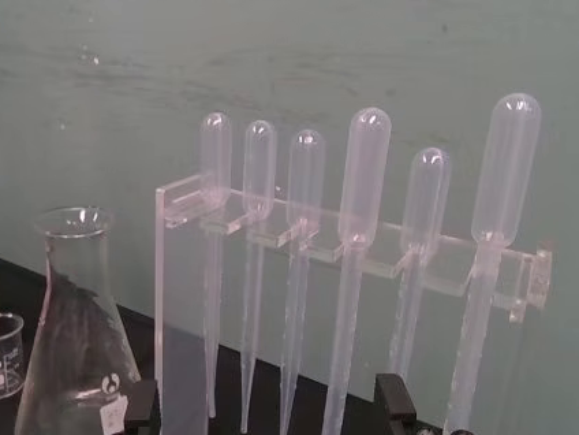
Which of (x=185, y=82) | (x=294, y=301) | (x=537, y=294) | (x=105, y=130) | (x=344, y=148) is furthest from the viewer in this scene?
(x=105, y=130)

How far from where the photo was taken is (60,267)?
284 millimetres

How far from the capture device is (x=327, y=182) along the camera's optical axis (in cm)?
65.8

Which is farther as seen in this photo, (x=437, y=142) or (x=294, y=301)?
(x=437, y=142)

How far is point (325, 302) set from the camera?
676mm

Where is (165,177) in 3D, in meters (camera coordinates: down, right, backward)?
(-0.059, -0.181, -0.771)

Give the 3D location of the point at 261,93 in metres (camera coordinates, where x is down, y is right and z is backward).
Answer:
(-0.153, -0.036, -0.664)

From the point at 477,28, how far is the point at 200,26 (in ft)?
1.091

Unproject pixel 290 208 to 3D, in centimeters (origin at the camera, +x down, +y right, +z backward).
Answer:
(-0.4, 0.0, -22.1)

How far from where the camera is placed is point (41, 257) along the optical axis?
962 millimetres

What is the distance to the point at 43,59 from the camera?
2.687 ft

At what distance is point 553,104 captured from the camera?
0.530 metres

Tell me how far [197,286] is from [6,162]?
32.91 inches

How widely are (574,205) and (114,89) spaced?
0.604 meters

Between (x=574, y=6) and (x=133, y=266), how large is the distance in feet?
2.208

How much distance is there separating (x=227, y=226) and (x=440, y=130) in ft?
1.348

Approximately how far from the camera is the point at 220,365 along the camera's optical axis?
0.425 metres

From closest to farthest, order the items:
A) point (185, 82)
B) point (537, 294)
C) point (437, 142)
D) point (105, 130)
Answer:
point (537, 294) < point (437, 142) < point (185, 82) < point (105, 130)

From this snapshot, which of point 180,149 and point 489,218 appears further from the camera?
point 180,149

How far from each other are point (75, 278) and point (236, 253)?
462 mm

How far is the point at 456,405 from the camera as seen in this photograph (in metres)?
0.219

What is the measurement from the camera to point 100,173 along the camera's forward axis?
0.830 meters

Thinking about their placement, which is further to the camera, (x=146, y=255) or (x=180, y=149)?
(x=146, y=255)
